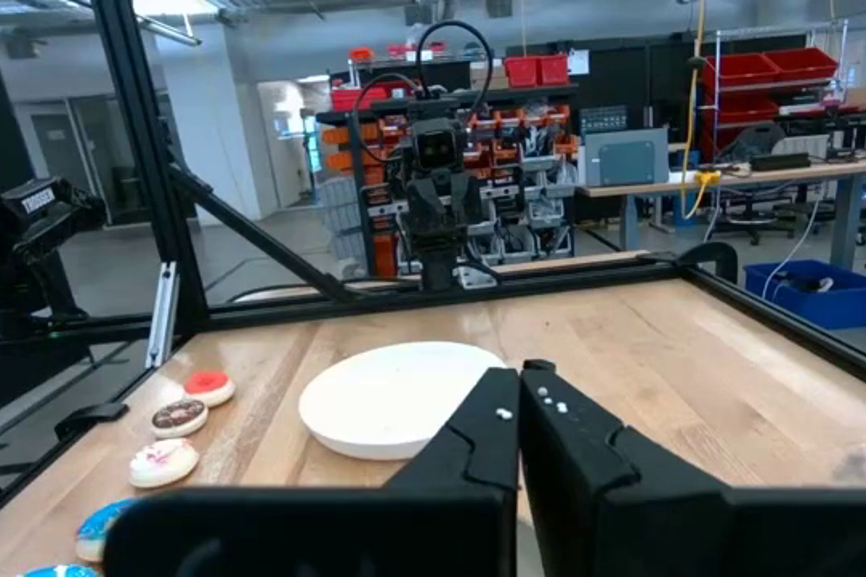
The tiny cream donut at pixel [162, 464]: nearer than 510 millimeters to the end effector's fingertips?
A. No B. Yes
B. Yes
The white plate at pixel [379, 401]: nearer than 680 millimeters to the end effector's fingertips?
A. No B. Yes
B. Yes
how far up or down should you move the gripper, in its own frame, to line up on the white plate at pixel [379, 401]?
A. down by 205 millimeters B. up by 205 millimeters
A. down by 205 millimeters
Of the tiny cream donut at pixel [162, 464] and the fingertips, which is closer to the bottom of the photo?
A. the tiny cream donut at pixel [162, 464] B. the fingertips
A. the tiny cream donut at pixel [162, 464]
